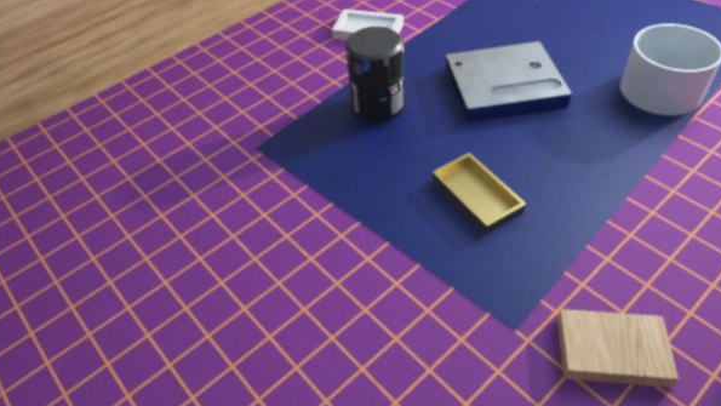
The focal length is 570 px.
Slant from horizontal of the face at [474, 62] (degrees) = 0
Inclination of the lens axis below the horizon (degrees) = 49
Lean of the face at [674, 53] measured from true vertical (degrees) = 0
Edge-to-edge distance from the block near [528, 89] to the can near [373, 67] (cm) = 7.5
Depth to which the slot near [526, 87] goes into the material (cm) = 0.5
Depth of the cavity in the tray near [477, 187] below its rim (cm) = 1.3
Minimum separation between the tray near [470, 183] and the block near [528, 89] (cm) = 7.5
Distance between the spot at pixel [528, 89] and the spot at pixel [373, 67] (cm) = 22.3
